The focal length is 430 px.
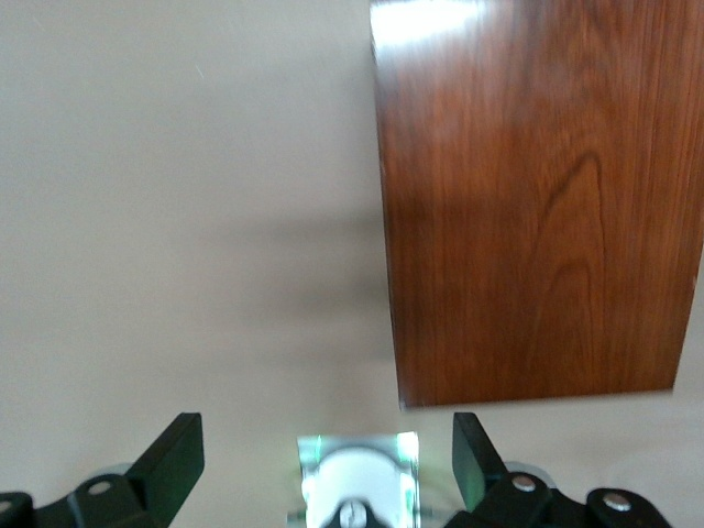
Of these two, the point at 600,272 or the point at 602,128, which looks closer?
the point at 602,128

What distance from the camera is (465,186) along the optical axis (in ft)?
1.084

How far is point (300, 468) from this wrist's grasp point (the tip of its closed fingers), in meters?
0.613

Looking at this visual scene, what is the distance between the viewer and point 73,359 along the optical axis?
0.639 metres

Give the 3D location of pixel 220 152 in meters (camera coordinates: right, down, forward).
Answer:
(-0.167, -0.145, 0.528)

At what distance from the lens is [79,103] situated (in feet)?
1.674

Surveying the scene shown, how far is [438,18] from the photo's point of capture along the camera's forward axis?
29.1cm

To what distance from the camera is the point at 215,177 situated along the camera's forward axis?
0.539 metres

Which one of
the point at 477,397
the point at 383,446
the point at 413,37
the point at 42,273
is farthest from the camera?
the point at 383,446

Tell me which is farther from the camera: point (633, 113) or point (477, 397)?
point (477, 397)

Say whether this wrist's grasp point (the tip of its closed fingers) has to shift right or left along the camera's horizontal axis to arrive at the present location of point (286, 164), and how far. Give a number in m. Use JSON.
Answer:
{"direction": "left", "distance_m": 0.076}

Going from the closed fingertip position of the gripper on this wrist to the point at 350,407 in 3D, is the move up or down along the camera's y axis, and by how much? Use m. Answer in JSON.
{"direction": "down", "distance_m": 0.152}

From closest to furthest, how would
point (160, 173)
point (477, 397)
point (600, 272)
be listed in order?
point (600, 272) → point (477, 397) → point (160, 173)

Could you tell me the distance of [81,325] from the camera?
2.026ft

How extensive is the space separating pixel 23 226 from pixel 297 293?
377 mm

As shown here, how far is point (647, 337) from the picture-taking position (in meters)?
0.375

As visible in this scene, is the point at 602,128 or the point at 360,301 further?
the point at 360,301

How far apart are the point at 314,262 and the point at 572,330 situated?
0.325m

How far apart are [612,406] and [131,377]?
2.423ft

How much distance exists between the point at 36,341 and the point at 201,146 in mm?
398

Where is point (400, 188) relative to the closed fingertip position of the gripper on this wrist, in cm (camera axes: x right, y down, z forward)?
(4.6, -12.4, 16.7)

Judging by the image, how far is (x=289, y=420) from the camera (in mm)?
671

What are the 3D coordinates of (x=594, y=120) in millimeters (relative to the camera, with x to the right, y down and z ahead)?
(177, -110, 312)

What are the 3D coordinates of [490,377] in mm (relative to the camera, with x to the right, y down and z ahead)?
(124, 100, 390)

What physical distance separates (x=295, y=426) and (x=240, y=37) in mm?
549

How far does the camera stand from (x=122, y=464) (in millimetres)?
712
